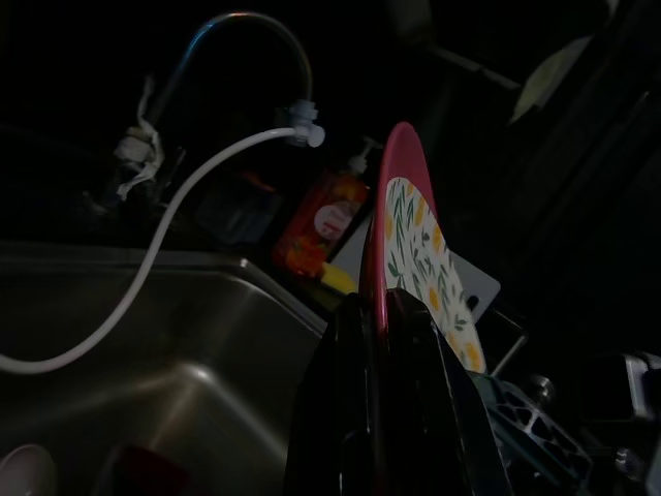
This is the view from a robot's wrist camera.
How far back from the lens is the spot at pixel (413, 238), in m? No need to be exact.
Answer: 0.19 m
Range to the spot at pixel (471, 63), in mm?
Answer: 724 mm
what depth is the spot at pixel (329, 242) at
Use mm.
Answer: 729 mm
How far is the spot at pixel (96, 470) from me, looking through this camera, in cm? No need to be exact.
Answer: 44 cm
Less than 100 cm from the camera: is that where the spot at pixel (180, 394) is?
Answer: yes
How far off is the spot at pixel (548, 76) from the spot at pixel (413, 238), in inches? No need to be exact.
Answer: 23 in
